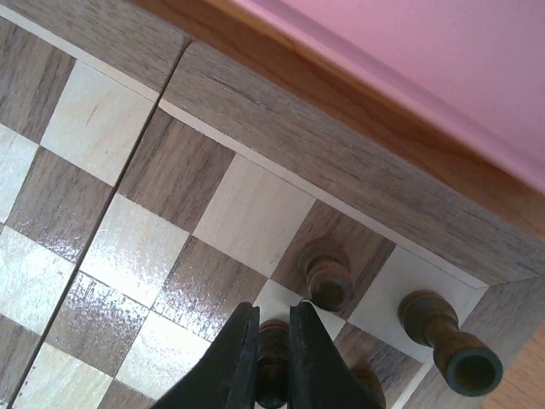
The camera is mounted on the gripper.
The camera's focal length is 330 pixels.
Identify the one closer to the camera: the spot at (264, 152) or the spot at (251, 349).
The spot at (251, 349).

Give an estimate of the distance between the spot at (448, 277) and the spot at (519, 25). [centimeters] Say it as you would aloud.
Nine centimetres.

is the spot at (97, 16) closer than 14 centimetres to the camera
Yes.

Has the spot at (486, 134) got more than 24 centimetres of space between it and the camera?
No.

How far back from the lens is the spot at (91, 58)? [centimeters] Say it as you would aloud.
Ten centimetres.

